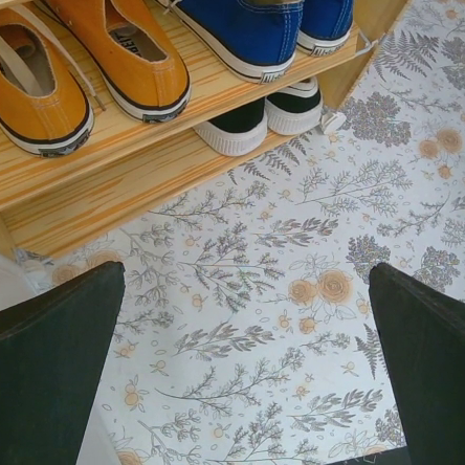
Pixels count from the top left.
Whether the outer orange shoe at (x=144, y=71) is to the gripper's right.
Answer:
No
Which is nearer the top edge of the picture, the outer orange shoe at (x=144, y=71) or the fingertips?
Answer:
The outer orange shoe at (x=144, y=71)
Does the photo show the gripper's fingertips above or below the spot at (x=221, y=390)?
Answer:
Above
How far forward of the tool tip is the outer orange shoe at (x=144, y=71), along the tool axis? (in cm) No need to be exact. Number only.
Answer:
18
